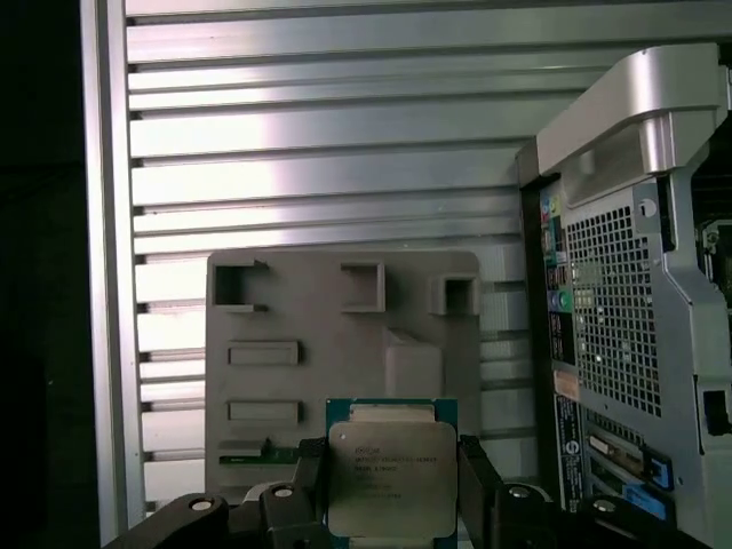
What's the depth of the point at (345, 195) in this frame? 37.3cm.
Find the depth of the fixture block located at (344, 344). 36.1cm.
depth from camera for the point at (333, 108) 37.5cm.
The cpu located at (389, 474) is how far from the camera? 14.9cm.
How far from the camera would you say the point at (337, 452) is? 15.0cm.
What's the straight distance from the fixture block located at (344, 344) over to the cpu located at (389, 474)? 21.4cm.
